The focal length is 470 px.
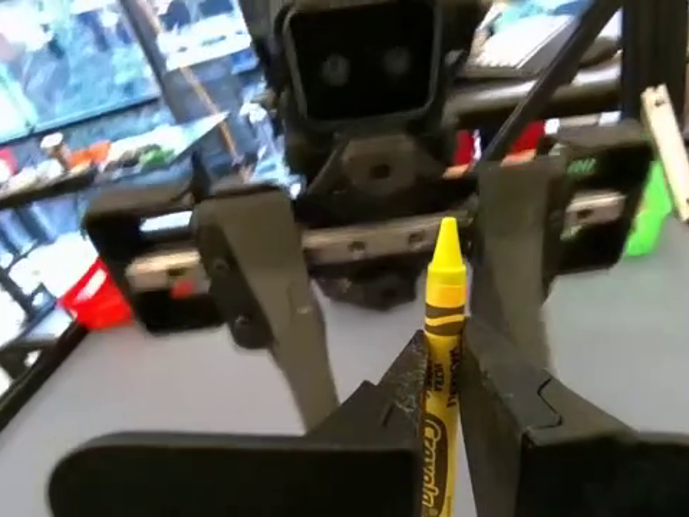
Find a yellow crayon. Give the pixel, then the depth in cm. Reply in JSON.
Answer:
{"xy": [439, 358], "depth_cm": 8.9}

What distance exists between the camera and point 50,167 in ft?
7.21

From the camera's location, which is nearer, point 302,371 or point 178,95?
point 302,371

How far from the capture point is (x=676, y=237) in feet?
1.44

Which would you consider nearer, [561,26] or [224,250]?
[224,250]

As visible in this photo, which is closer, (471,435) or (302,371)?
(471,435)

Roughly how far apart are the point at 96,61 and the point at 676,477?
11.938 feet

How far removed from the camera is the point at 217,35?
3.00 meters

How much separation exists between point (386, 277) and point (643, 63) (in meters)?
0.49

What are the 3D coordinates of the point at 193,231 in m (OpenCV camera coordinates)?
(-0.045, -0.008, 0.142)

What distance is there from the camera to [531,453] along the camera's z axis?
5.0 centimetres

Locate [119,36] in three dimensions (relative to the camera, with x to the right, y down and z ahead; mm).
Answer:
(-1390, -1379, 2991)

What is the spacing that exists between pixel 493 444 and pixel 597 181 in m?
0.12

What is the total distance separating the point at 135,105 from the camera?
3.17 meters

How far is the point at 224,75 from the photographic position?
10.137ft

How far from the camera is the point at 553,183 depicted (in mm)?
134

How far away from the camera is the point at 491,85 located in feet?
2.79

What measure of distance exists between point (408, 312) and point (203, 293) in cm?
32.8
